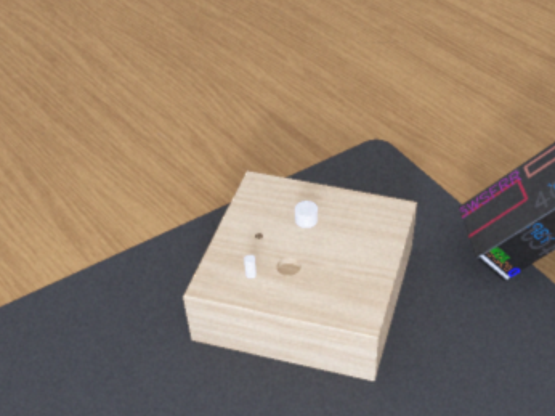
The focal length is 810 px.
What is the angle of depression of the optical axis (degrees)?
43 degrees

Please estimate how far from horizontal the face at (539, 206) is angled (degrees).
41 degrees

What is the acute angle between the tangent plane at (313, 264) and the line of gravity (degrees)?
90 degrees

